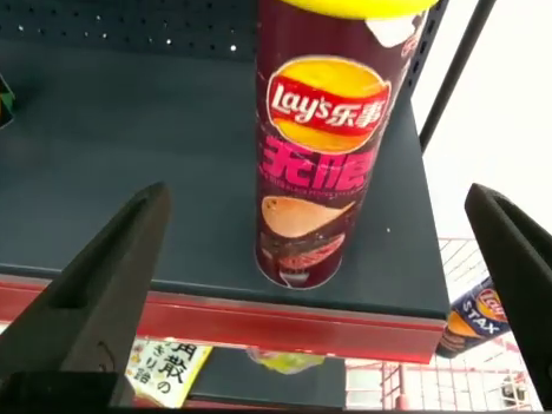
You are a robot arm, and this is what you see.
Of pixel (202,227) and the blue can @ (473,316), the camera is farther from the blue can @ (473,316).
